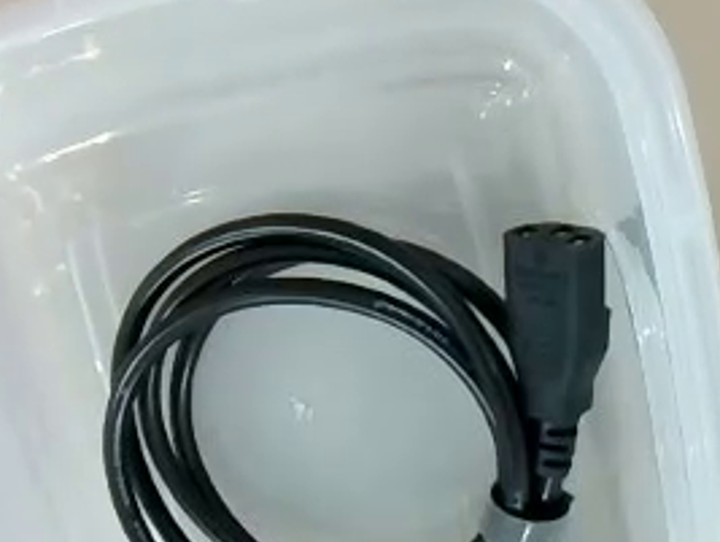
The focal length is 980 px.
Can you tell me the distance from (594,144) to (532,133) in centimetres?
1.6

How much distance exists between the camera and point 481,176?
0.805 feet

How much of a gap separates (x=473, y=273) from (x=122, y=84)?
103mm

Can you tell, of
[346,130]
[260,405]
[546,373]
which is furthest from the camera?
[260,405]

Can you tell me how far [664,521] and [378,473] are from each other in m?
0.08

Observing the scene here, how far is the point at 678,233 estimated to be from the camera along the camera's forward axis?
140 mm

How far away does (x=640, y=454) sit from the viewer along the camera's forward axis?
0.856 feet

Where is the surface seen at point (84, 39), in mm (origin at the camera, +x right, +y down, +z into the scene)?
(-45, -39, 155)

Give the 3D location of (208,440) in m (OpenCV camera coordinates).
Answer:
(-0.045, 0.049, 0.283)

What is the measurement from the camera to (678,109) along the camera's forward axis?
0.14m

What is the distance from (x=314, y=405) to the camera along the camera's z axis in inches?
10.75

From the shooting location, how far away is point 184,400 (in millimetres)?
263

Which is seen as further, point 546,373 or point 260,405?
point 260,405

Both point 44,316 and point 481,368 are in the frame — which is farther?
point 44,316

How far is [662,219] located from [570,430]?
101 millimetres

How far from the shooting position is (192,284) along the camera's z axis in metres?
0.25

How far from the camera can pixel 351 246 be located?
0.762 ft

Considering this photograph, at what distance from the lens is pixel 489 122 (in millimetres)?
242

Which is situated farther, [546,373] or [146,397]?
[146,397]

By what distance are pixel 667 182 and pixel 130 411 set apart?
16.6cm

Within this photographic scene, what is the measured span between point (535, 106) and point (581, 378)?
6.9 cm

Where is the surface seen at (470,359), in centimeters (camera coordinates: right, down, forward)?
(2.6, 2.1, 22.8)

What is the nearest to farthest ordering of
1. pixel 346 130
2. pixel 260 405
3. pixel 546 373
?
pixel 546 373 → pixel 346 130 → pixel 260 405
